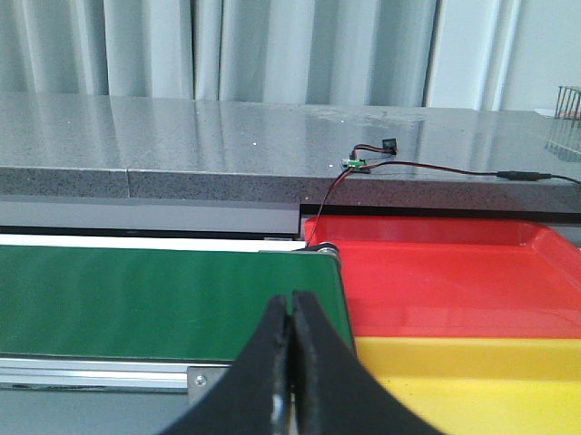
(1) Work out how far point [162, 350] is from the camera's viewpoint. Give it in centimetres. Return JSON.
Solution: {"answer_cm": 29.6}
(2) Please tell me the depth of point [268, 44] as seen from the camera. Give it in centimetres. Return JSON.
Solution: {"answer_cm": 121.8}
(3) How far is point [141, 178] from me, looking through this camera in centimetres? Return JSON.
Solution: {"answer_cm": 56.9}
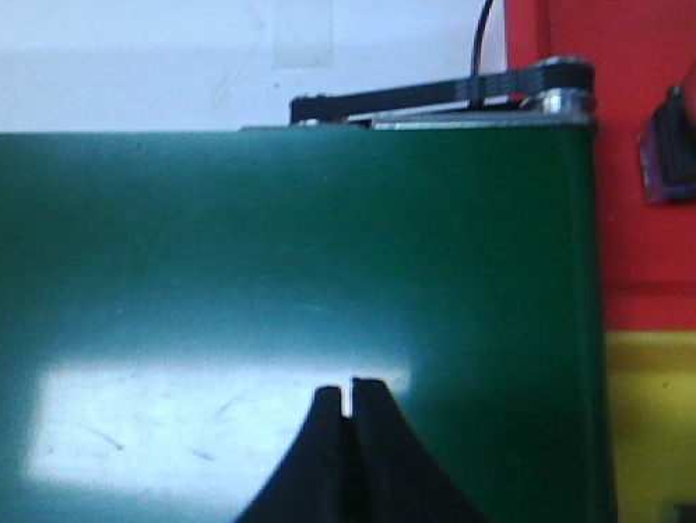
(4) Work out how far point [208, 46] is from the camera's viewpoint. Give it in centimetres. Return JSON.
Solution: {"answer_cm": 34.7}
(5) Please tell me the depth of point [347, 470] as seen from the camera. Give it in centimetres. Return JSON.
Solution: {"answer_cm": 9.1}
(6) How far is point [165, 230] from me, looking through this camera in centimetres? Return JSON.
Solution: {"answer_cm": 25.1}
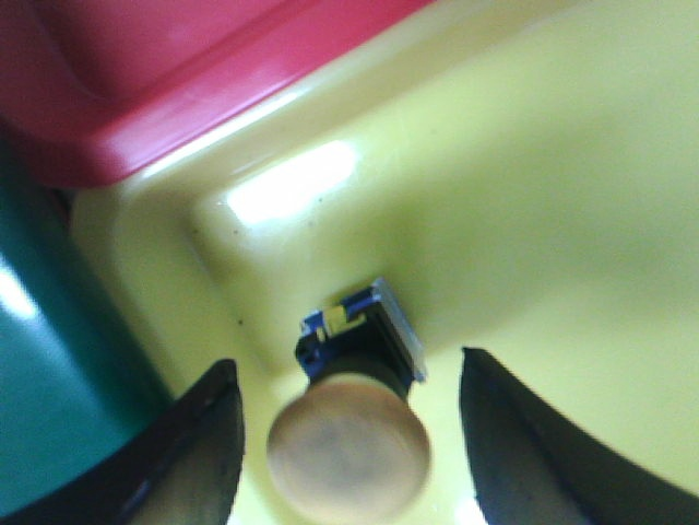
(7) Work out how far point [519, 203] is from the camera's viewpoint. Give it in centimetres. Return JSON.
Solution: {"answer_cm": 17.9}
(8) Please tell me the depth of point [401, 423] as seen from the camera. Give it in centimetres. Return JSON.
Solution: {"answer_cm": 12.1}
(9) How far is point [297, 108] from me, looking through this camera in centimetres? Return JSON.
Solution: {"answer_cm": 14.9}
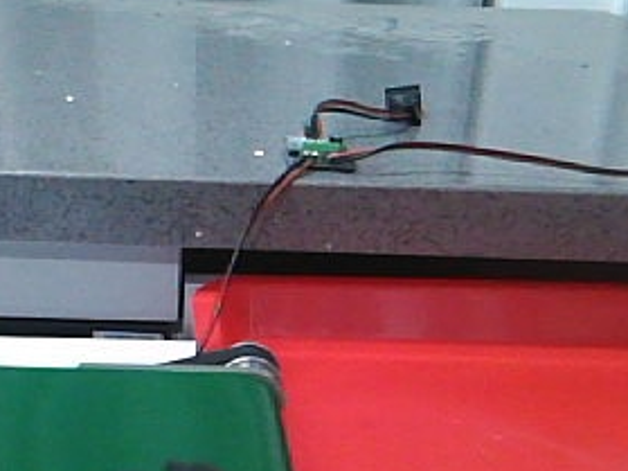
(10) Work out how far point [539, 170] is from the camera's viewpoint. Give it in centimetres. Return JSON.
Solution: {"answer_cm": 62.1}
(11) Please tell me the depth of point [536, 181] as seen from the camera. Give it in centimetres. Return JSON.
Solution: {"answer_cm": 60.3}
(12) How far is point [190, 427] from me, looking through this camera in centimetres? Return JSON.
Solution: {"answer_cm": 38.5}
